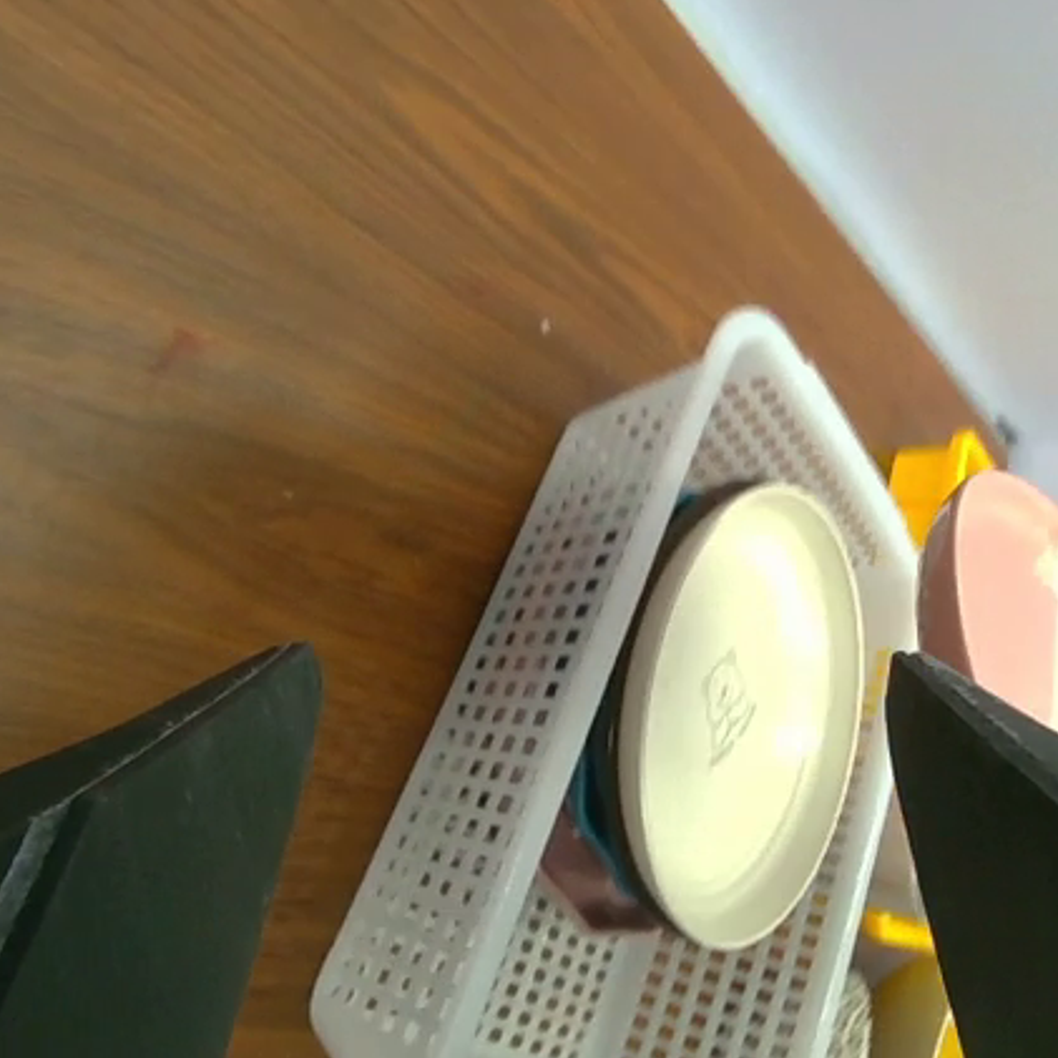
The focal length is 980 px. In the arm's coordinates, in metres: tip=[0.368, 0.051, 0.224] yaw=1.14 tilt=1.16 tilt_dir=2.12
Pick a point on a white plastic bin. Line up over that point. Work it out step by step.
White plastic bin: pixel (461, 986)
Spot straight below the gripper: (23, 595)
Gap right in the picture ≈ 0.077 m
Gap up in the picture ≈ -0.111 m
Picture right, in the arm's axes = (cos(yaw), sin(yaw)) = (cos(1.14), sin(1.14)) = (0.418, 0.909)
Picture up, in the arm's axes = (-sin(yaw), cos(yaw)) = (-0.909, 0.418)
Move = gap right × picture right + gap up × picture up = 0.077 × (0.418, 0.909) + (-0.111) × (-0.909, 0.418) = (0.133, 0.024) m
New position = tip + move = (0.368, 0.051) + (0.133, 0.024) = (0.501, 0.075) m
Length of the move = √(0.133² + 0.024²) = 0.135 m
Lined up to begin with (within 0.02 m)? 0.135 ≥ 0.02, so no
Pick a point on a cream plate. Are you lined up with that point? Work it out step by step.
Cream plate: pixel (740, 719)
Spot straight below the gripper: (23, 595)
Gap right in the picture ≈ 0.269 m
Gap up in the picture ≈ -0.069 m
Picture right, in the arm's axes = (cos(yaw), sin(yaw)) = (cos(1.14), sin(1.14)) = (0.418, 0.909)
Picture up, in the arm's axes = (-sin(yaw), cos(yaw)) = (-0.909, 0.418)
Move = gap right × picture right + gap up × picture up = 0.269 × (0.418, 0.909) + (-0.069) × (-0.909, 0.418) = (0.175, 0.216) m
New position = tip + move = (0.368, 0.051) + (0.175, 0.216) = (0.543, 0.267) m
Length of the move = √(0.175² + 0.216²) = 0.278 m
Lined up (within 0.02 m)? 0.278 ≥ 0.02, so no
